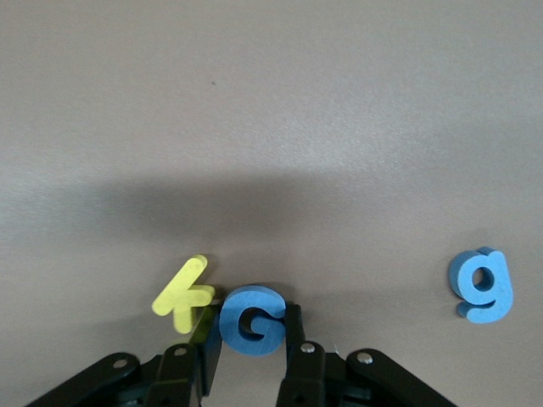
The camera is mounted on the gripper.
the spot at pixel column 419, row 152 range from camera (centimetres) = 15
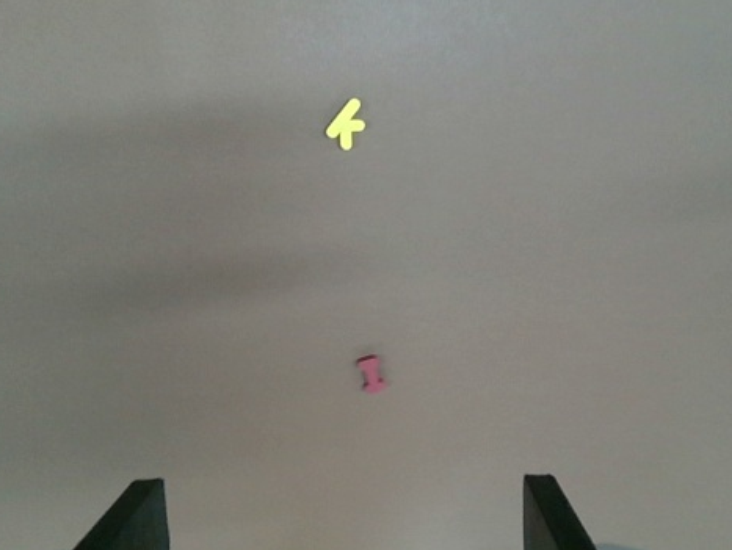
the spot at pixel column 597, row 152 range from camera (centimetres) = 47
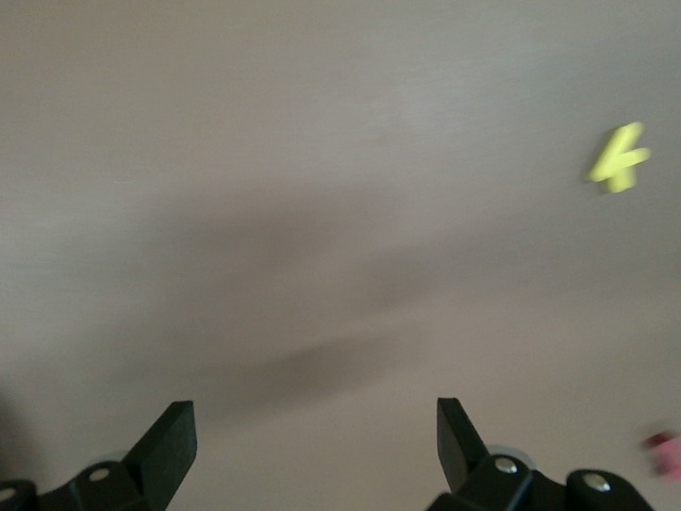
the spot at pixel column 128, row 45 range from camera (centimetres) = 21
